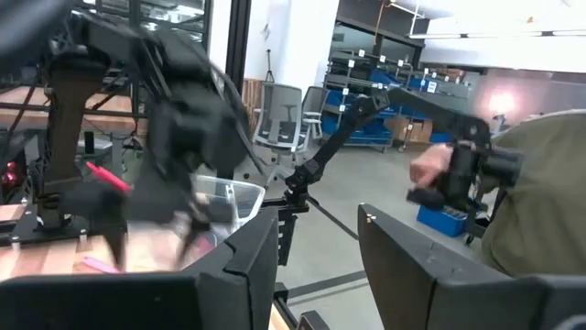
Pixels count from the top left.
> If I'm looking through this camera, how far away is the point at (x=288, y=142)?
about 3.18 meters
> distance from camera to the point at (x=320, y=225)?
about 2.73 meters
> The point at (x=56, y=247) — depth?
about 0.59 meters
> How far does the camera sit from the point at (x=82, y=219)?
about 0.65 meters
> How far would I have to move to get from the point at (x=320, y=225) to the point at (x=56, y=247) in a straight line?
about 2.28 meters
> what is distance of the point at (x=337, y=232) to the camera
about 2.64 meters
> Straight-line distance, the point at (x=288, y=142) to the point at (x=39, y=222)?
about 2.64 meters
